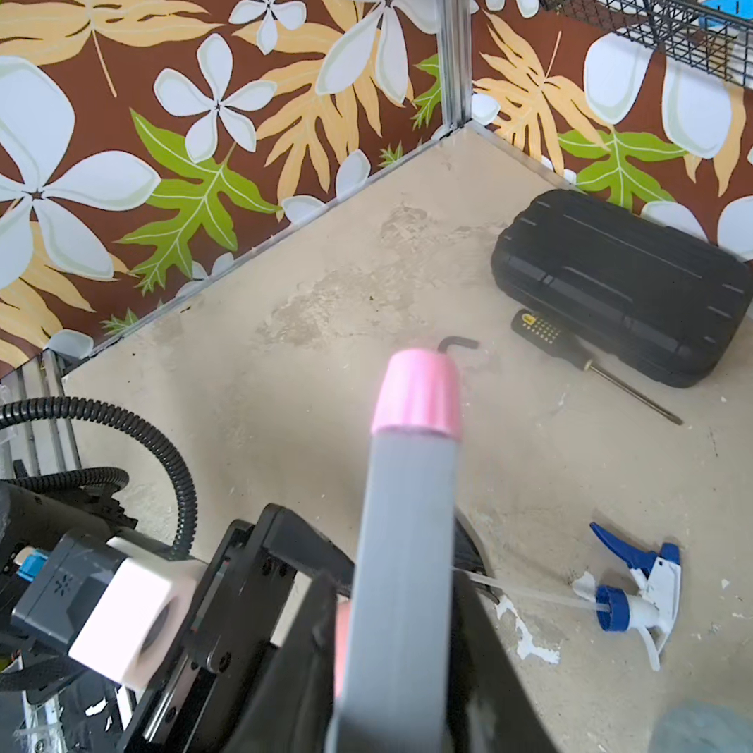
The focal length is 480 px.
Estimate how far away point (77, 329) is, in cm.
67.7
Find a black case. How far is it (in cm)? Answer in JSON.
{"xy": [649, 290], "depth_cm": 48.1}
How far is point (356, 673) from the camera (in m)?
0.064
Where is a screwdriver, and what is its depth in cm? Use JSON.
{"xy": [555, 340], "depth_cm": 52.1}
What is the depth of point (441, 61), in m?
0.756
